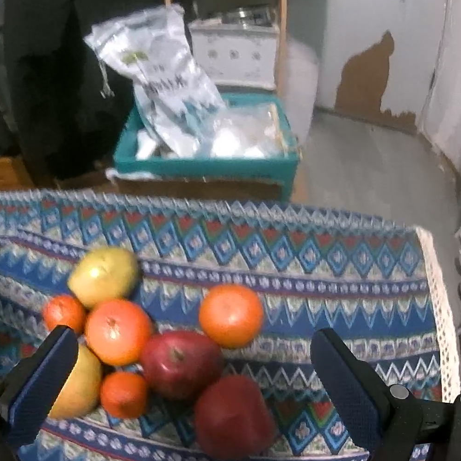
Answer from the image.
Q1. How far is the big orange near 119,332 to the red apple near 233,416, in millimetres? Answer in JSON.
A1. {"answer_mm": 127}

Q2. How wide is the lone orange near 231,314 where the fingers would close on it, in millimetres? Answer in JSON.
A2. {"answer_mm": 63}

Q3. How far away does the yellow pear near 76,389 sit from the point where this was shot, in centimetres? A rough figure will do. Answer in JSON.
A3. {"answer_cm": 21}

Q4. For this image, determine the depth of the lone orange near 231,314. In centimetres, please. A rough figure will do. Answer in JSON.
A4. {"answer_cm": 26}

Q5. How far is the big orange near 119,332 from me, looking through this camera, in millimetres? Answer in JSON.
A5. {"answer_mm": 249}

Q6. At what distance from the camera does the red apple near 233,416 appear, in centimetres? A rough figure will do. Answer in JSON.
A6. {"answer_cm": 18}

